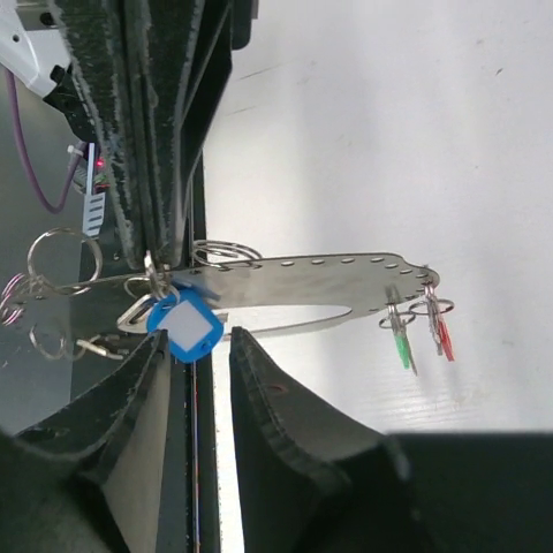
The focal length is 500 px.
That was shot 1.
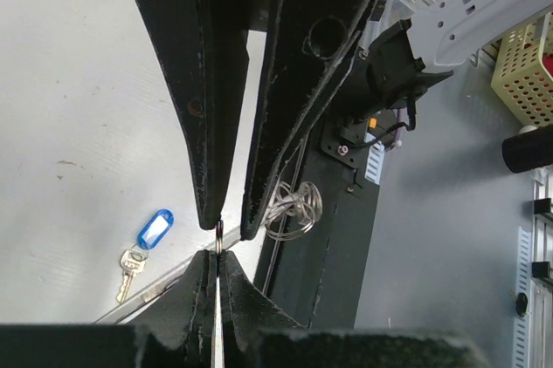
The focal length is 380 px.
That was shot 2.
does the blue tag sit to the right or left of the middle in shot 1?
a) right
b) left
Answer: b
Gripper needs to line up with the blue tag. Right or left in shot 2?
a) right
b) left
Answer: b
